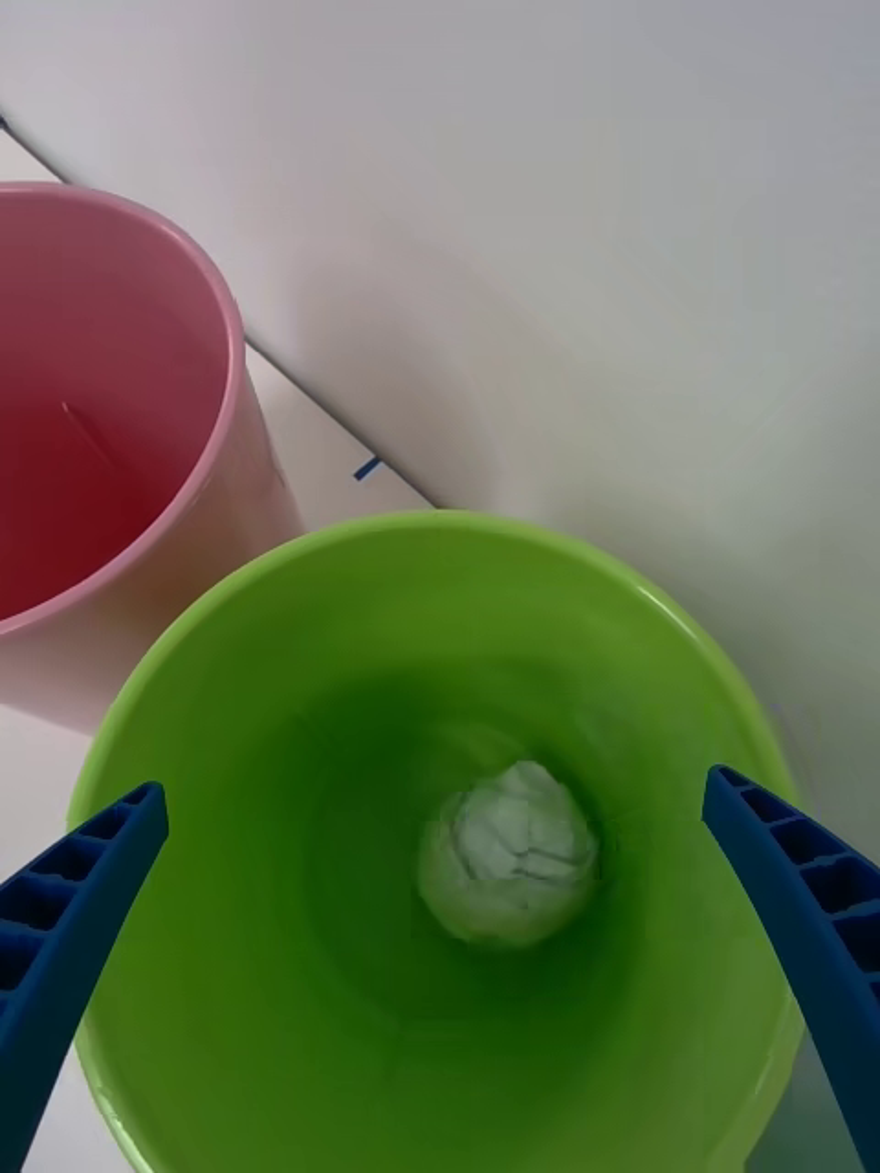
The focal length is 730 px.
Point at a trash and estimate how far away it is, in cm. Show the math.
Position in the image: (510, 855)
Opposite edges: (428, 907), (585, 819)
Size in pixels = √((585 − 428)² + (907 − 819)²) = 180 px
Actual size ≈ 7.1 cm
Distance = focal length × actual size / size in pixels = 730 × 7.1 / 180 = 28.8 cm
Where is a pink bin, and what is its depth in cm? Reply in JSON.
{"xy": [112, 457], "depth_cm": 36.4}
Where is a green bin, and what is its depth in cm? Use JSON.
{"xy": [274, 624], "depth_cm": 20.9}
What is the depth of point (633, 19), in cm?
17.0
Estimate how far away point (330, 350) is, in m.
0.418
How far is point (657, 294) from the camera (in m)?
0.220
